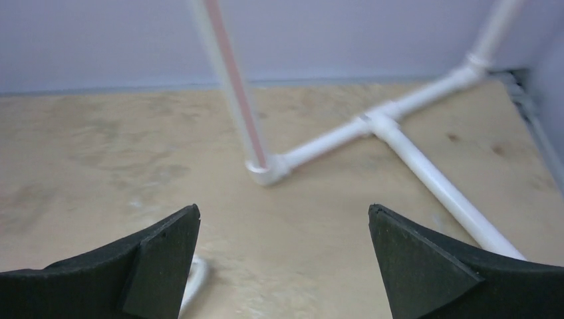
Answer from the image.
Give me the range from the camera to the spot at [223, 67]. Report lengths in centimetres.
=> 24.3 cm
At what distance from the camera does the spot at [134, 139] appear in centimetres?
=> 49.9 cm
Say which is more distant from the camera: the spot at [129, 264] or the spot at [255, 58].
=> the spot at [255, 58]
